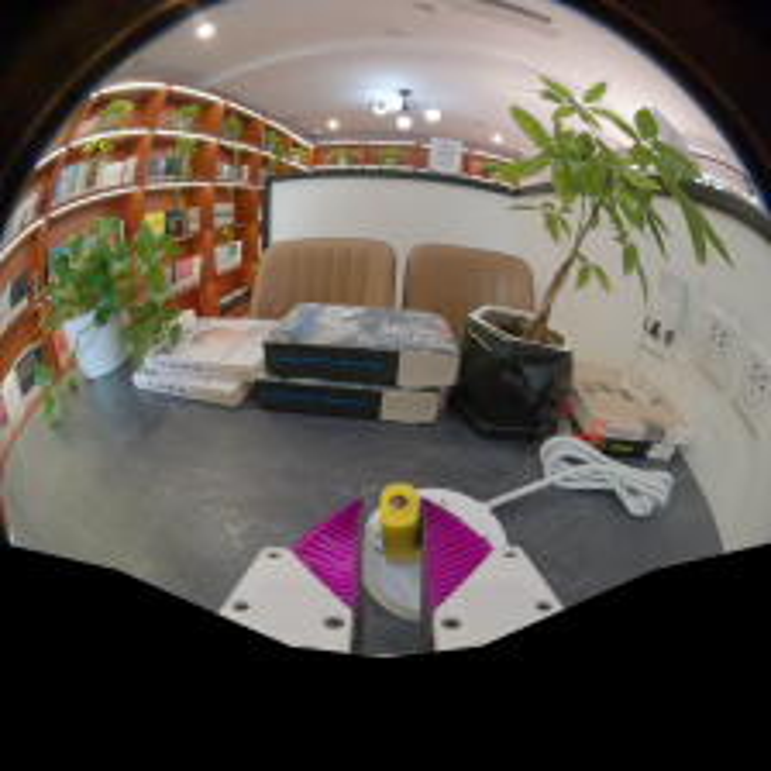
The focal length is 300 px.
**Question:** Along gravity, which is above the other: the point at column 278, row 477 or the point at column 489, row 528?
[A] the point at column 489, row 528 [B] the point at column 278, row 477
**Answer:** A

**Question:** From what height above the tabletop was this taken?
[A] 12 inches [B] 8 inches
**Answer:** B

